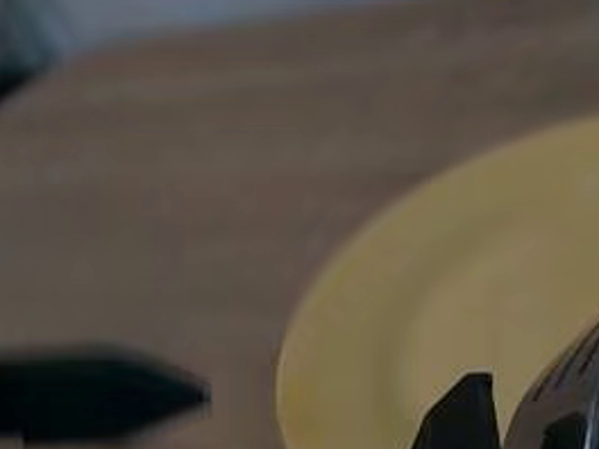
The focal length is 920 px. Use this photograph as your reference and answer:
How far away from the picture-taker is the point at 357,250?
0.318m

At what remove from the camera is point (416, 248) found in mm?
314

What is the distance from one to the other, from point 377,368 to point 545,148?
4.66 inches

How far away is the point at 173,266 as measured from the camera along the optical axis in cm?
39.2

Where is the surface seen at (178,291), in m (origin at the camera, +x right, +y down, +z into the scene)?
(-0.046, 0.027, 0.370)

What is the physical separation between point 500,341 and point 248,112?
29.2cm

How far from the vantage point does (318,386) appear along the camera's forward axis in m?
0.264

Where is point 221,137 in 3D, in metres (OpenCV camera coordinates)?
(-0.040, -0.046, 0.505)

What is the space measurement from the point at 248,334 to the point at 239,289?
0.113 feet

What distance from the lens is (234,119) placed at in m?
0.522

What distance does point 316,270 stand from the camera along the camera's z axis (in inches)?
13.47

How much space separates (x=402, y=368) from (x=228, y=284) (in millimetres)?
111

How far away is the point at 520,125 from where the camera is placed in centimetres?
38.6

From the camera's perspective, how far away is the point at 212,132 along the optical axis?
51.8cm

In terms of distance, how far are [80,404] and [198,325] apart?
112 millimetres

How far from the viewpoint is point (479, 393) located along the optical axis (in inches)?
3.60

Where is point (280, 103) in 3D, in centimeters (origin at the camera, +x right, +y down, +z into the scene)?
(-0.9, -6.6, 51.8)
